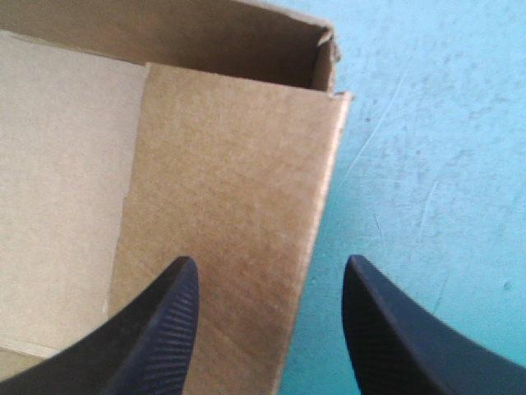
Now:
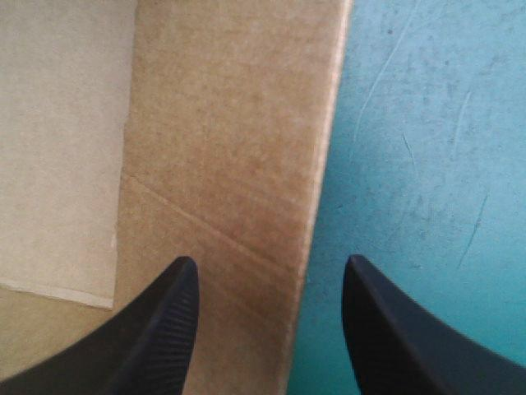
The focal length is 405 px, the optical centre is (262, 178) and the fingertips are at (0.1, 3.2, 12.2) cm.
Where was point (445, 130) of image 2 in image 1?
[412, 214]
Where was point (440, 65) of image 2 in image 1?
[412, 154]
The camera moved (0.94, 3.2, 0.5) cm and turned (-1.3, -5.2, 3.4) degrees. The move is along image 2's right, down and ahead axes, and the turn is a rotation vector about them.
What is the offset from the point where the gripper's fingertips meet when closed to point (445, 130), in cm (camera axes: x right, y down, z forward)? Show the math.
Same point in image 1: (412, 214)
Lens distortion: small
Without the rotation = (412, 214) rotated by (1.3, 5.2, -3.4) degrees = (457, 196)
Shift in y = 196 − 130 = 66 px
Pixels from centre = 196 − 178 = 18 px
Depth = (focal length × move down − pixels from centre × move ahead) / shift = (405 × 3.2 − 18 × 0.5) / 66 = (1296 − 9) / 66 = 1287 / 66 = 19.5 cm
Right of the camera = (x − centre x) × depth / focal length = (445 − 262) × 19.5 / 405 = 8.8 cm
Down from the camera = (y − centre y) × depth / focal length = (130 − 178) × 19.5 / 405 = -2.3 cm
Offset = (right, down, depth) − fingertips = (8.8, -2.3, 19.5) − (0.1, 3.2, 12.2) = (8.7, -5.5, 7.3) cm
Would closing now pinch that exact spot? no
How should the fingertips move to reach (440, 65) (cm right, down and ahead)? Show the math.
Same point in image 1: (412, 154)
Lens distortion: small
Without the rotation = (412, 154) rotated by (1.3, 5.2, -3.4) degrees = (454, 133)
Shift in y = 133 − 65 = 68 px
Pixels from centre = 133 − 178 = -45 px
Depth = (focal length × move down − pixels from centre × move ahead) / shift = (405 × 3.2 − (-45) × 0.5) / 68 = (1296 − (-22.5)) / 68 = 1318.5 / 68 = 19.4 cm
Right of the camera = (x − centre x) × depth / focal length = (440 − 262) × 19.4 / 405 = 8.5 cm
Down from the camera = (y − centre y) × depth / focal length = (65 − 178) × 19.4 / 405 = -5.4 cm
Offset = (right, down, depth) − fingertips = (8.5, -5.4, 19.4) − (0.1, 3.2, 12.2) = (8.4, -8.6, 7.2) cm
Would closing now pinch that exact spot? no
